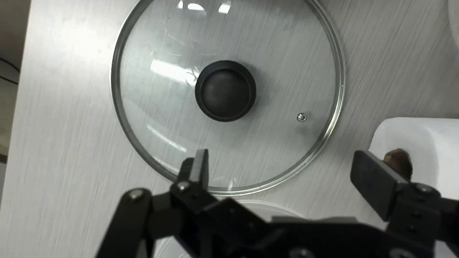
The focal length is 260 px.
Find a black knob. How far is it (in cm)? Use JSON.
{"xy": [225, 90], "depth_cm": 24.3}
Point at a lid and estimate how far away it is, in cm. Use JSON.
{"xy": [228, 72], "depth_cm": 24.2}
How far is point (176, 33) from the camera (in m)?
0.28
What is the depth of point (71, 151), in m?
0.31
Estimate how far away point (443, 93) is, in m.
0.29
